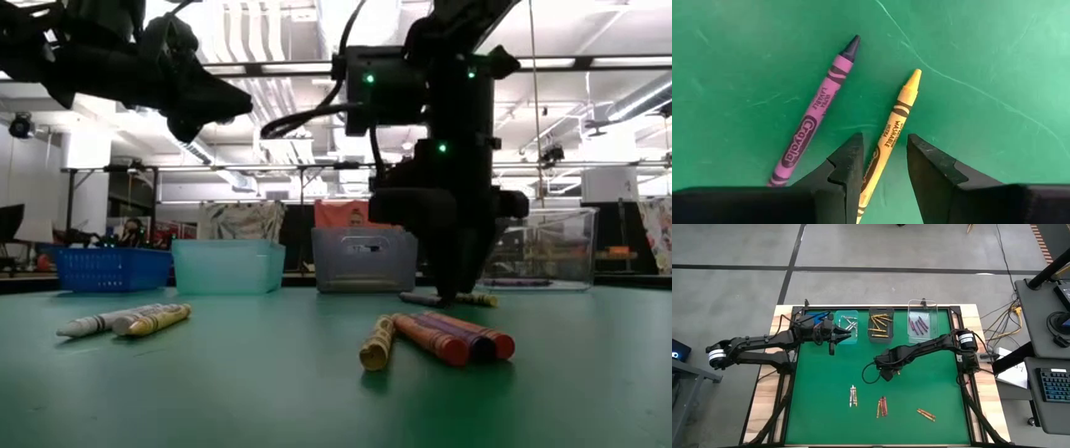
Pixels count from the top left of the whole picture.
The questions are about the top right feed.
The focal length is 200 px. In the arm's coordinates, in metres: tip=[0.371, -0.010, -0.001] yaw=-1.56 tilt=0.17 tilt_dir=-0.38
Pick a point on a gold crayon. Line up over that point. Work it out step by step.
Gold crayon: pixel (889, 134)
Going straight down, the gripper lands at: (889, 145)
Offset right in the picture ≈ 0.000 m
Offset up in the picture ≈ 0.006 m
Picture right, in the arm's axes = (cos(yaw), sin(yaw)) = (cos(-1.56), sin(-1.56)) = (0.011, -1.000)
Picture up, in the arm's axes = (-sin(yaw), cos(yaw)) = (1.000, 0.011)
Move = offset right × picture right + offset up × picture up = 0.000 × (0.011, -1.000) + 0.006 × (1.000, 0.011) = (0.006, 0.000) m
Goal = tip + move = (0.371, -0.010) + (0.006, 0.000) = (0.377, -0.010) m
Length of the move = √(0.006² + 0.000²) = 0.006 m
Lined up to begin with (within 0.02 m)? 0.006 < 0.02, so yes
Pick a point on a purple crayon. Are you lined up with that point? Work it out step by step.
Purple crayon: pixel (814, 122)
Going straight down, the gripper lands at: (889, 145)
Offset right in the picture ≈ -0.038 m
Offset up in the picture ≈ 0.014 m
Picture right, in the arm's axes = (cos(yaw), sin(yaw)) = (cos(-1.56), sin(-1.56)) = (0.011, -1.000)
Picture up, in the arm's axes = (-sin(yaw), cos(yaw)) = (1.000, 0.011)
Move = offset right × picture right + offset up × picture up = -0.038 × (0.011, -1.000) + 0.014 × (1.000, 0.011) = (0.014, 0.038) m
Goal = tip + move = (0.371, -0.010) + (0.014, 0.038) = (0.385, 0.028) m
Length of the move = √(0.014² + 0.038²) = 0.040 m
Lined up (within 0.02 m)? 0.040 ≥ 0.02, so no
